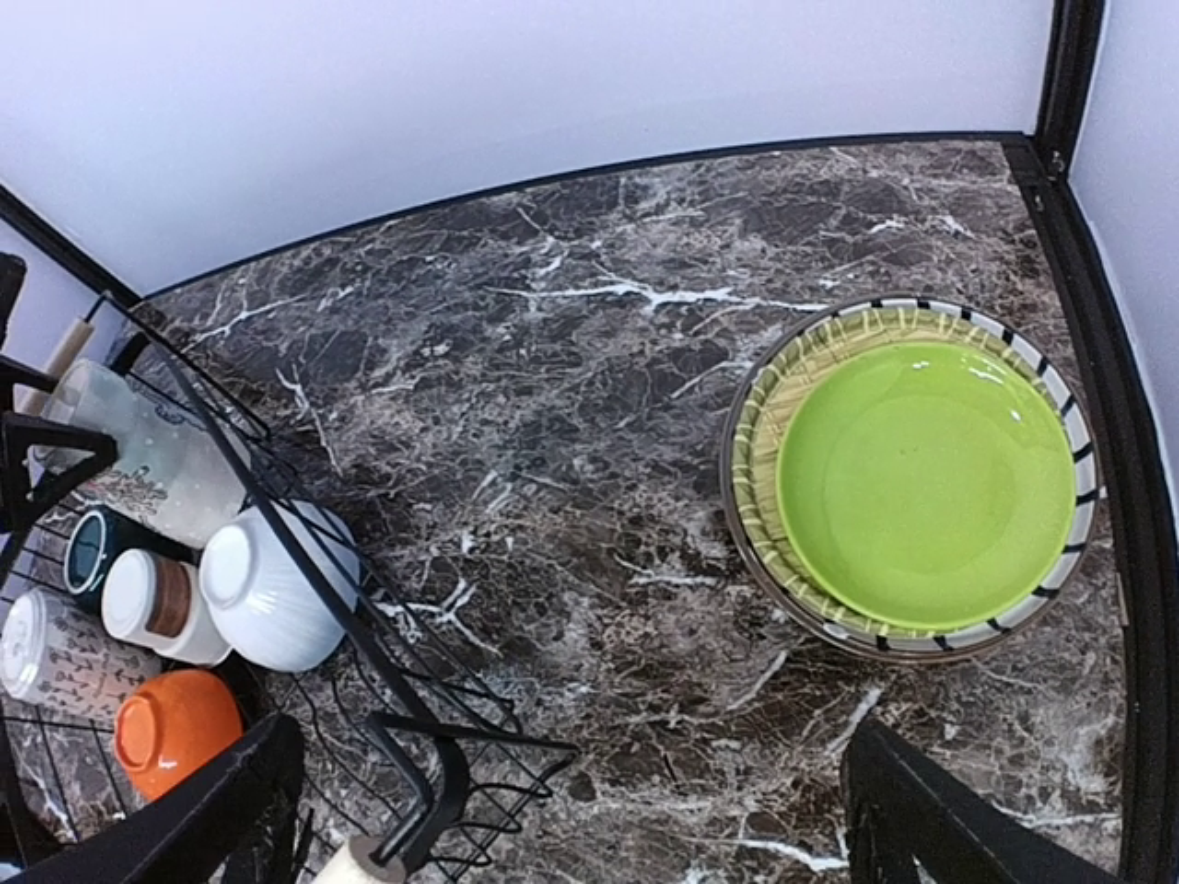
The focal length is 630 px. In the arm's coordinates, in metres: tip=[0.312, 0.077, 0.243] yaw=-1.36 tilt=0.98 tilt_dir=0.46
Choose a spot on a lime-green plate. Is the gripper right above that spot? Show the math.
Lime-green plate: at (927, 496)
Going straight down, the gripper lands at: (735, 749)
Error right in the image ≈ 0.109 m
Error up in the image ≈ 0.106 m
Image right, in the arm's axes = (cos(yaw), sin(yaw)) = (cos(-1.36), sin(-1.36)) = (0.209, -0.978)
Image up, in the arm's axes = (-sin(yaw), cos(yaw)) = (0.978, 0.209)
Move = error right * image right + error up * image up = 0.109 * (0.209, -0.978) + 0.106 * (0.978, 0.209) = (0.126, -0.084) m
Target = tip + move = (0.312, 0.077) + (0.126, -0.084) = (0.438, -0.007) m
Length of the move = sqrt(0.126^2 + (-0.084)^2) = 0.151 m
Lined up (within 0.02 m)? 0.151 >= 0.02, so no
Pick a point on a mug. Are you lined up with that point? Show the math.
Mug: at (63, 663)
Going straight down, the gripper lands at: (735, 749)
Error right in the image ≈ -0.433 m
Error up in the image ≈ 0.017 m
Image right, in the arm's axes = (cos(yaw), sin(yaw)) = (cos(-1.36), sin(-1.36)) = (0.209, -0.978)
Image up, in the arm's axes = (-sin(yaw), cos(yaw)) = (0.978, 0.209)
Move = error right * image right + error up * image up = -0.433 * (0.209, -0.978) + 0.017 * (0.978, 0.209) = (-0.074, 0.427) m
Target = tip + move = (0.312, 0.077) + (-0.074, 0.427) = (0.238, 0.504) m
Length of the move = sqrt((-0.074)^2 + 0.427^2) = 0.433 m
Lined up (within 0.02 m)? 0.433 >= 0.02, so no
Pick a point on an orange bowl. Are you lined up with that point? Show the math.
Orange bowl: at (177, 722)
Going straight down, the gripper lands at: (735, 749)
Error right in the image ≈ -0.343 m
Error up in the image ≈ -0.005 m (as if seen from straight overhead; perspective puts the point's pixel above the landing spot)
Image right, in the arm's axes = (cos(yaw), sin(yaw)) = (cos(-1.36), sin(-1.36)) = (0.209, -0.978)
Image up, in the arm's axes = (-sin(yaw), cos(yaw)) = (0.978, 0.209)
Move = error right * image right + error up * image up = -0.343 * (0.209, -0.978) + (-0.005) * (0.978, 0.209) = (-0.077, 0.334) m
Target = tip + move = (0.312, 0.077) + (-0.077, 0.334) = (0.235, 0.411) m
Length of the move = sqrt((-0.077)^2 + 0.334^2) = 0.343 m
Lined up (within 0.02 m)? 0.343 >= 0.02, so no
